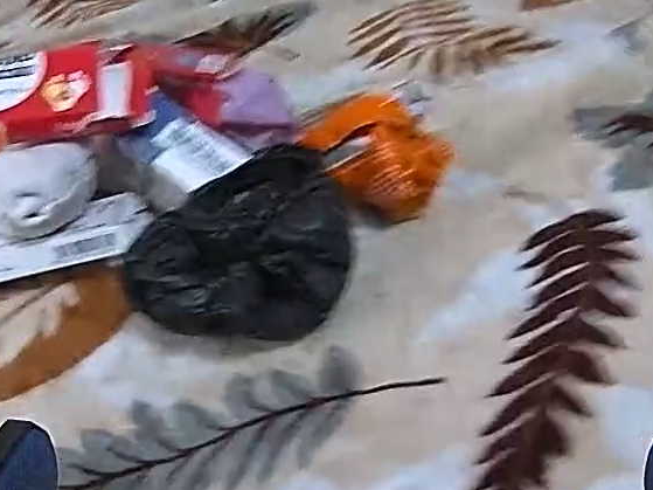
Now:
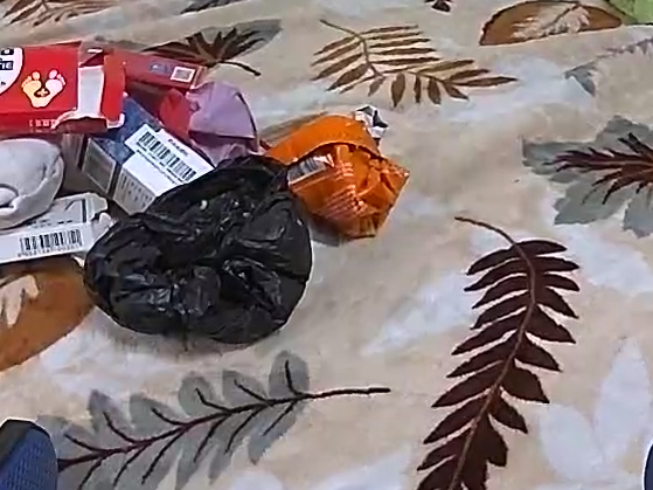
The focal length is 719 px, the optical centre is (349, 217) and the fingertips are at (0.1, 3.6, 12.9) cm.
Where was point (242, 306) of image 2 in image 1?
[284, 302]
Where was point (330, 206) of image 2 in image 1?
[372, 189]
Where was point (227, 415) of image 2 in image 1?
[275, 417]
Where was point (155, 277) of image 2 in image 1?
[192, 277]
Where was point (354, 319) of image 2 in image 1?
[404, 307]
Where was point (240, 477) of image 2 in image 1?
[290, 482]
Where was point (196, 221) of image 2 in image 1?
[231, 216]
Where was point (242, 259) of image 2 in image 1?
[280, 252]
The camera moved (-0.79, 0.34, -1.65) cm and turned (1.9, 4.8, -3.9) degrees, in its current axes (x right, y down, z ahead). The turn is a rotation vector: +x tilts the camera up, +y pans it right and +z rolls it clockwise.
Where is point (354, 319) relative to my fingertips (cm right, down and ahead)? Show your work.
In image 1: (404, 307)
Lens distortion: small
Corrected for the turn = (404, 307) rotated by (-1.9, -4.8, 3.9) degrees = (337, 333)
Parallax in x = 337 - 354 = -17 px
Pixels from centre = 337 - 349 = -12 px
Depth = (focal length * move right - pixels from centre * move ahead) / parallax = (719 * (-0.79) - (-12) * (-1.65)) / (-17) = (-568.01 - 19.8) / (-17) = -587.81 / (-17) = 34.6 cm
Right of the camera = (x - centre x) * depth / focal length = (354 - 349) * 34.6 / 719 = 0.2 cm
Down from the camera = (y - centre y) * depth / focal length = (319 - 217) * 34.6 / 719 = 4.9 cm
Offset = (right, down, depth) - fingertips = (0.2, 4.9, 34.6) - (0.1, 3.6, 12.9) = (0.1, 1.3, 21.7) cm
Is that point where the fingertips would close? no
